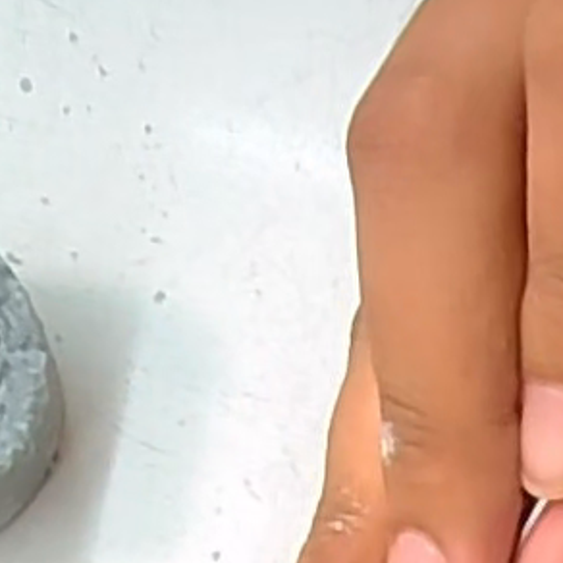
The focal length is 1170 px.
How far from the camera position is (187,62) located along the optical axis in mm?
229

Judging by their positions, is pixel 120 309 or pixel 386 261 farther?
pixel 120 309

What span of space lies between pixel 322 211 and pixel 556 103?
123 millimetres

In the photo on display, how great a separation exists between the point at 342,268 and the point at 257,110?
3.7 centimetres

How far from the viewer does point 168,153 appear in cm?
22.0

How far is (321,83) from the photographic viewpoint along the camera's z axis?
0.230 metres

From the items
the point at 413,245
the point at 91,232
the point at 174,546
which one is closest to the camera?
the point at 413,245

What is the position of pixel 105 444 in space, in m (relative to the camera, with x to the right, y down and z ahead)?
(-0.030, 0.028, 0.197)

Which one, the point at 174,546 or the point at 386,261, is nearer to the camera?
the point at 386,261

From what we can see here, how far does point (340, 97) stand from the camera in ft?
0.753

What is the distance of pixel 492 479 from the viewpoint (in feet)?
0.366

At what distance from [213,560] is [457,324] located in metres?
0.096

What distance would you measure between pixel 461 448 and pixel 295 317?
101 mm

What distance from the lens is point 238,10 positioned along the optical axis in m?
0.235

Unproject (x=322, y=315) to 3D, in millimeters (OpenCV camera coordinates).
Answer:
(7, 6, 211)

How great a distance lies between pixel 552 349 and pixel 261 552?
9.7cm

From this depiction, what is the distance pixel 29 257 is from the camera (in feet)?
0.683

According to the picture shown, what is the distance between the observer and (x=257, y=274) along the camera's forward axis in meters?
0.212

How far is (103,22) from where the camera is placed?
231mm

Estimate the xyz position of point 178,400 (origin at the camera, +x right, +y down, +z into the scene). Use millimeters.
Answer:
(-18, 20, 202)

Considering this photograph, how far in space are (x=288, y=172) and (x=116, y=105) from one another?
0.036 m

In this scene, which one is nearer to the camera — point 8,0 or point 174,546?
point 174,546

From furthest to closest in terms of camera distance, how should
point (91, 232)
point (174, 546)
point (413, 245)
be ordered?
point (91, 232), point (174, 546), point (413, 245)
